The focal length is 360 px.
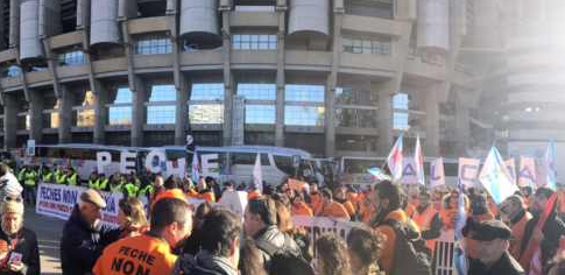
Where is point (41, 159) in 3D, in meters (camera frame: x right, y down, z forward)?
(-19.78, 1.84, 30.85)

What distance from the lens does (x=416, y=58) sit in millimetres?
33819

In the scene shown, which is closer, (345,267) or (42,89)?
(345,267)

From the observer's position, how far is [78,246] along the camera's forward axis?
324 centimetres

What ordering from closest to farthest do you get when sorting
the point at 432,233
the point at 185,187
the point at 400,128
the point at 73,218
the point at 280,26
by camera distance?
the point at 73,218, the point at 432,233, the point at 185,187, the point at 280,26, the point at 400,128

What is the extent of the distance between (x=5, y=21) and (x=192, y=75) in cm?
3059

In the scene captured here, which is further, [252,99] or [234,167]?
[252,99]

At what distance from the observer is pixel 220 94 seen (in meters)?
34.4

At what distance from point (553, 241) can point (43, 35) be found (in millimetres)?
43390

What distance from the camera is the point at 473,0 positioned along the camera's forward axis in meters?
38.9

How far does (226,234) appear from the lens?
75.9 inches

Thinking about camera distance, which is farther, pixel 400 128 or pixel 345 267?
pixel 400 128

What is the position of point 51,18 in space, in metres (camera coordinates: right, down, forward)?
(-22.78, -11.76, 37.68)

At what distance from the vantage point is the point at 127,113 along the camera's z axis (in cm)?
3668

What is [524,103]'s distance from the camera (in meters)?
51.7

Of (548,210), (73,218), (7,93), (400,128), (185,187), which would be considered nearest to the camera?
(73,218)

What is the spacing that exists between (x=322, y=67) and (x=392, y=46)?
6.86 metres

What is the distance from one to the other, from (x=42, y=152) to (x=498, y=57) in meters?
44.8

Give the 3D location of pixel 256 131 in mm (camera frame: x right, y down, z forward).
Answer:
(-2264, -529, 33214)

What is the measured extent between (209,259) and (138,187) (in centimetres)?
1149

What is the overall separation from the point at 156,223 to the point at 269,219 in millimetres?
1099

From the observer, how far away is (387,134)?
32.9 m

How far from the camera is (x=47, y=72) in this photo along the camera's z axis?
127ft
